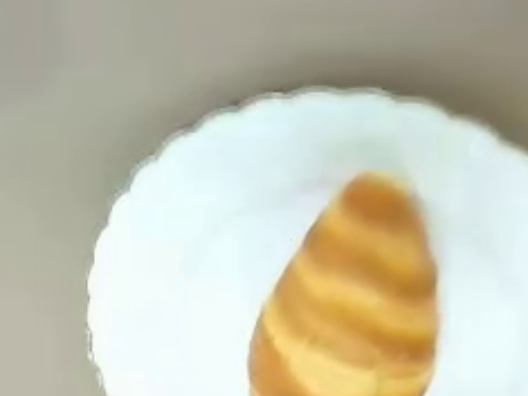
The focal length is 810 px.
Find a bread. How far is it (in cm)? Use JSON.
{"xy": [344, 322], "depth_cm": 27.3}
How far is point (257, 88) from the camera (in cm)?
29.7
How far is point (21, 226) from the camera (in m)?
0.362
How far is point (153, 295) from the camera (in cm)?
33.7
